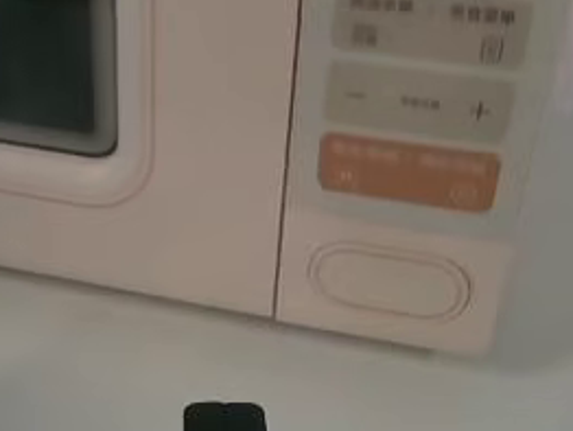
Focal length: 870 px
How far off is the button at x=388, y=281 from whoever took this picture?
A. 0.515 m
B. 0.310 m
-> B. 0.310 m
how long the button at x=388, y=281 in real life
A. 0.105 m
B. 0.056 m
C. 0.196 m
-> B. 0.056 m
